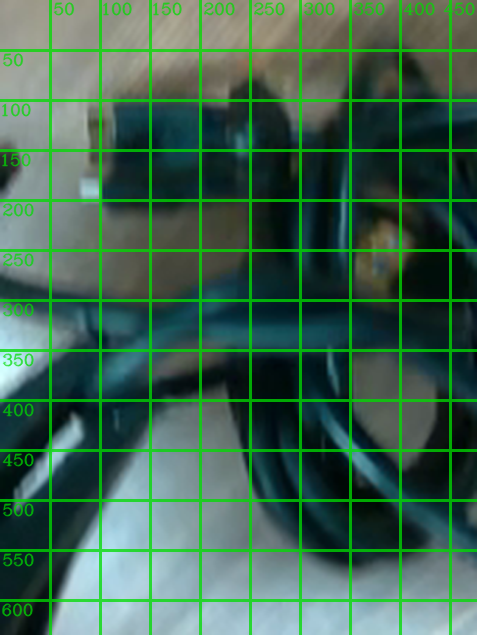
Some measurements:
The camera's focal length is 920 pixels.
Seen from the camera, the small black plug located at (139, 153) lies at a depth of 24.3 cm.
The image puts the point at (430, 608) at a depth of 27.1 cm.
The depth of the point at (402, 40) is 24.0 cm.
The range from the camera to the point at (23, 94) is 27.5 cm.
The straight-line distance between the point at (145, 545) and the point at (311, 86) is 15.1 cm.
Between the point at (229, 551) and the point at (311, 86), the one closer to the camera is the point at (311, 86).
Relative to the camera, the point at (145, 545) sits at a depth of 29.5 cm.
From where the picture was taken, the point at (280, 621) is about 28.7 cm away.
